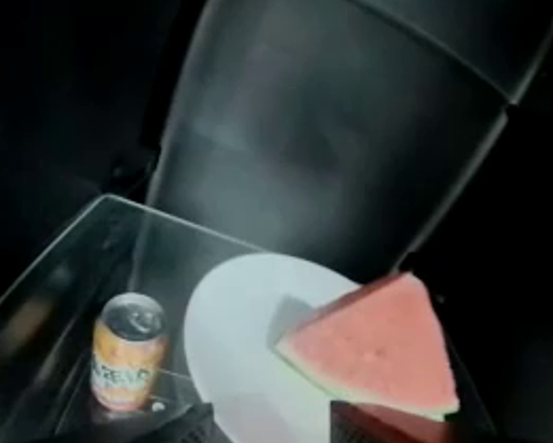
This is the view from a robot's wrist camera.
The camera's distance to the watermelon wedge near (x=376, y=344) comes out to 14 centimetres.
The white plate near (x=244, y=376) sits 13 centimetres from the camera.
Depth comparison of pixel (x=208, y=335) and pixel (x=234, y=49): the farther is pixel (x=234, y=49).
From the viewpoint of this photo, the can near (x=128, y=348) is 24 centimetres away.
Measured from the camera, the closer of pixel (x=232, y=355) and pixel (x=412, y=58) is pixel (x=232, y=355).
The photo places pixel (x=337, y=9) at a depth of 23 centimetres.
